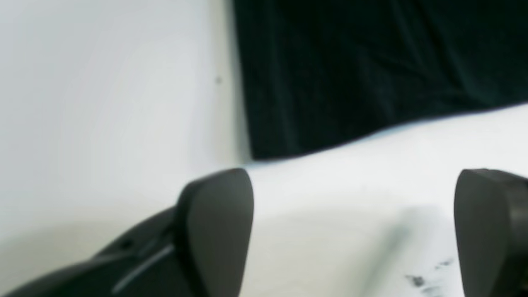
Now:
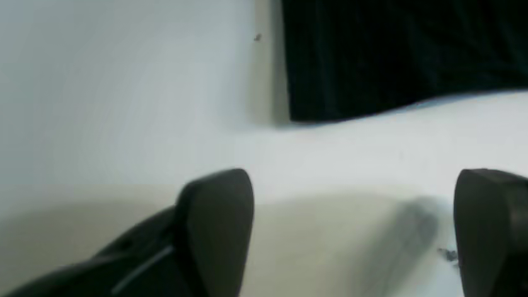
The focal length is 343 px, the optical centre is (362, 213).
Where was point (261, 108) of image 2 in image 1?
[225, 147]
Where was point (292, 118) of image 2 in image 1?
[253, 156]
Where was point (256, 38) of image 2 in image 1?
[217, 81]
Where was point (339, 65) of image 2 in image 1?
[297, 102]
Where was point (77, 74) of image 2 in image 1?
[46, 126]
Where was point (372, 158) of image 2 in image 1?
[334, 190]
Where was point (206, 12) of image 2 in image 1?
[168, 58]
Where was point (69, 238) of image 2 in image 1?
hidden
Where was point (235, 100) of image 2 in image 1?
[200, 142]
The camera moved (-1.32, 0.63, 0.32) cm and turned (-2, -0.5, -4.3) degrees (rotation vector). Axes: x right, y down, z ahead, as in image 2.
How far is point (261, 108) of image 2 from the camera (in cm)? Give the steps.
Match in image 1: (225, 147)
Lens distortion: small
With the camera's turn undone = (225, 147) rotated by (2, 0.5, 4.3) degrees = (233, 125)
Parallax in x = 233 - 261 = -28 px
Pixels from centre = 233 - 362 = -129 px
Depth = (focal length · move right - pixels from centre · move ahead) / parallax = (343 · (-1.32) - (-129) · 0.32) / (-28) = (-452.76 - (-41.28)) / (-28) = -411.48 / (-28) = 14.7 cm
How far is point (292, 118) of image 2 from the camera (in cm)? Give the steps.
Match in image 1: (253, 156)
Lens distortion: small
With the camera's turn undone = (253, 156) rotated by (2, 0.5, 4.3) degrees = (261, 136)
Parallax in x = 261 - 292 = -31 px
Pixels from centre = 261 - 362 = -101 px
Depth = (focal length · move right - pixels from centre · move ahead) / parallax = (343 · (-1.32) - (-101) · 0.32) / (-31) = (-452.76 - (-32.32)) / (-31) = -420.44 / (-31) = 13.6 cm
